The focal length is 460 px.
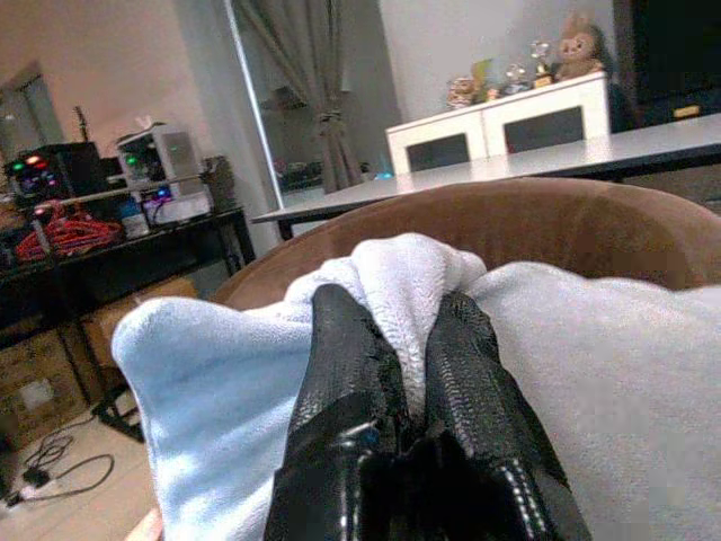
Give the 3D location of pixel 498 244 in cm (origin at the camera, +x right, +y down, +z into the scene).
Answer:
(22.7, -4.1, 75.4)

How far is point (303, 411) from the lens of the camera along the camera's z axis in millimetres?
62

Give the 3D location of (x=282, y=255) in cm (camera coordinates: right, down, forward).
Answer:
(-15.1, -2.6, 88.4)

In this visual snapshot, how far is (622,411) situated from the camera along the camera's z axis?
0.091 meters

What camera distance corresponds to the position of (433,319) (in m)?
0.080

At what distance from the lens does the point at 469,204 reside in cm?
81.4

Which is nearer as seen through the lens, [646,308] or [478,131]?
[646,308]

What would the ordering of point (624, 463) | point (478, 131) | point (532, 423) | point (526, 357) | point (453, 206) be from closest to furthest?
point (532, 423) → point (624, 463) → point (526, 357) → point (453, 206) → point (478, 131)

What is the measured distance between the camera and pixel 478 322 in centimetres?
8.0

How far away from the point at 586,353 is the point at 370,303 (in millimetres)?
54

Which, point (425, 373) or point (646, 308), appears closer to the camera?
point (425, 373)

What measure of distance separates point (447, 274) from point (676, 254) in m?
0.530

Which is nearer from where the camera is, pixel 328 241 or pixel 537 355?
pixel 537 355

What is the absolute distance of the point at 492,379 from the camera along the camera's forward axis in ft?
0.213

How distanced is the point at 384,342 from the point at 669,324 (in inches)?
3.06

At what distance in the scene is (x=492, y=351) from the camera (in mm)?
73

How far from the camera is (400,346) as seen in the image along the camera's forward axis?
0.073 metres

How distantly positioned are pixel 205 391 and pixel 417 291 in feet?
0.156

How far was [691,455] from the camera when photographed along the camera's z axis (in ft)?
0.281

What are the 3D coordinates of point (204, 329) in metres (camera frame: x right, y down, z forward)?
(-0.030, 0.012, 0.089)

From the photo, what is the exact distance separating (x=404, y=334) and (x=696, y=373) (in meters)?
0.067

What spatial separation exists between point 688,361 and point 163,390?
0.358 feet

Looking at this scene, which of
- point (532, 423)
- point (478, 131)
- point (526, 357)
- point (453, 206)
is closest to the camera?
point (532, 423)
